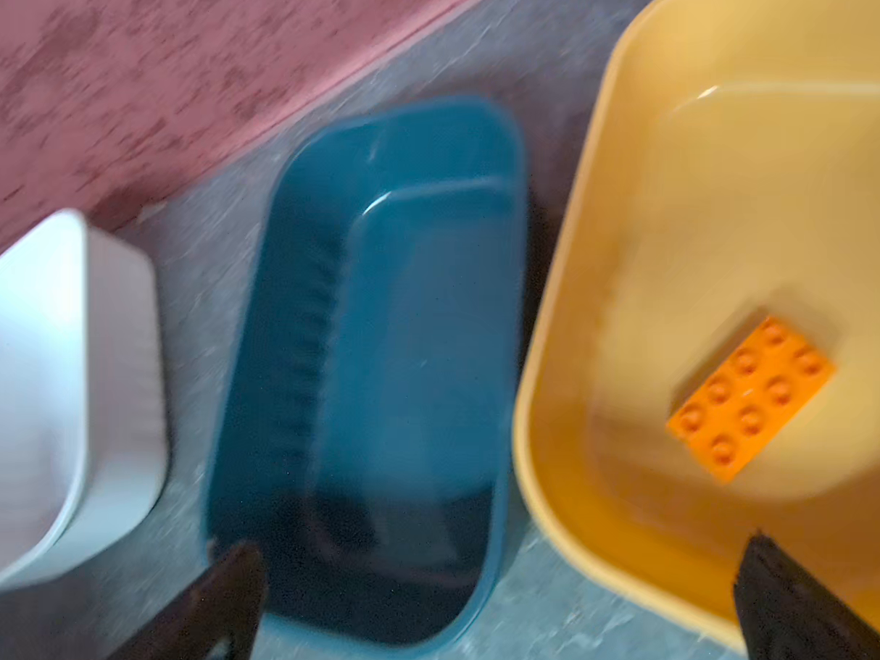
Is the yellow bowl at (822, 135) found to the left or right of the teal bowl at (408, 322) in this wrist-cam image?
right
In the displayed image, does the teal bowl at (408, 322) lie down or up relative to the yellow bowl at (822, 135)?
down
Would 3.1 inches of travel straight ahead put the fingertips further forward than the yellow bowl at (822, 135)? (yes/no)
no
